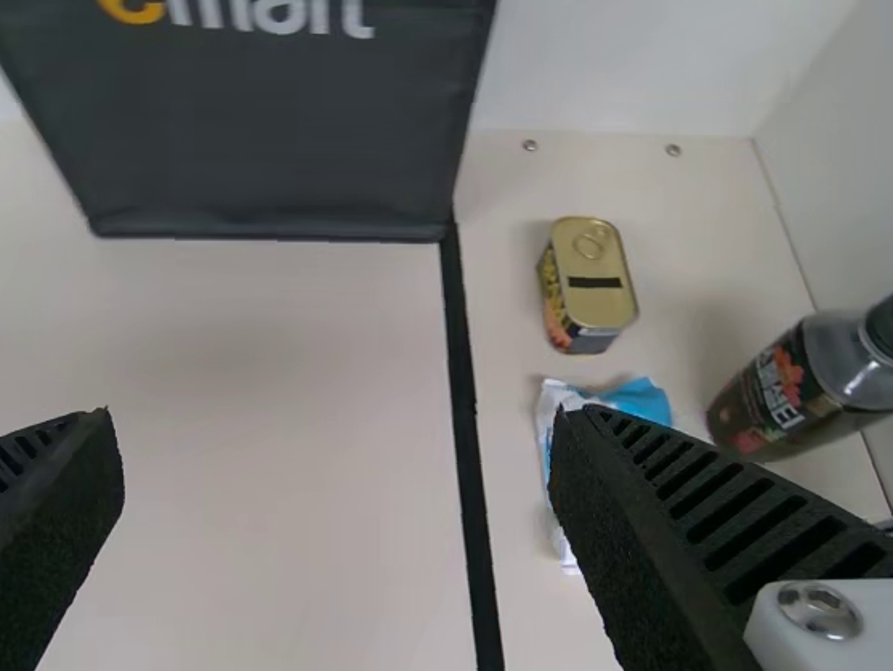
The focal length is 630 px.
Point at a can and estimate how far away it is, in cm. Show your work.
Pixel: (584, 273)
Endpoints: (578, 217), (595, 352)
Size in pixels = sqrt((595 - 578)^2 + (352 - 217)^2) = 136 px
Physical size ≈ 10.6 cm
Depth = focal length * physical size / size in pixels = 630 * 10.6 / 136 = 49.1 cm
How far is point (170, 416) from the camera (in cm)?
45.0
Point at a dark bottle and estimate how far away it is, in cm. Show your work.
Pixel: (816, 386)
Endpoints: (788, 331), (830, 441)
Size in pixels = sqrt((830 - 788)^2 + (441 - 331)^2) = 118 px
Physical size ≈ 7.3 cm
Depth = focal length * physical size / size in pixels = 630 * 7.3 / 118 = 39.0 cm
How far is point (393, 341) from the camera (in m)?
0.49
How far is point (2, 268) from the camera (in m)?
0.49
